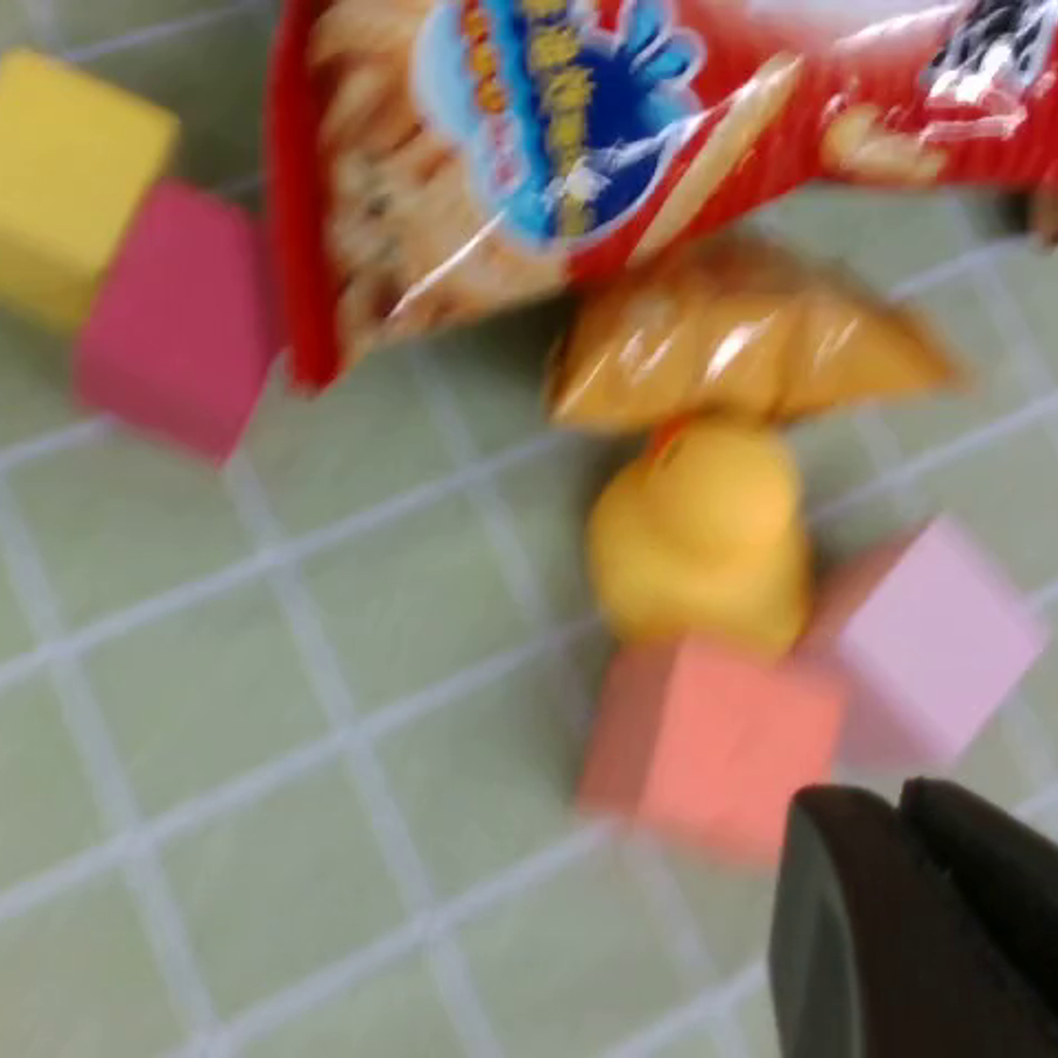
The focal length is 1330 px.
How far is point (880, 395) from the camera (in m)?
0.28
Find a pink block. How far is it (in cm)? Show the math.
Position in the image: (179, 320)
Edges: (141, 427), (238, 207)
Size in pixels = √((238 - 141)² + (427 - 207)²) = 240 px
True size ≈ 4.9 cm
Depth = focal length × true size / size in pixels = 1330 × 4.9 / 240 = 27.2 cm
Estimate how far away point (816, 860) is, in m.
0.10
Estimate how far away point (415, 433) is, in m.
0.30
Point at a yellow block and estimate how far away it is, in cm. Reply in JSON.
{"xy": [47, 181], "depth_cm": 25.7}
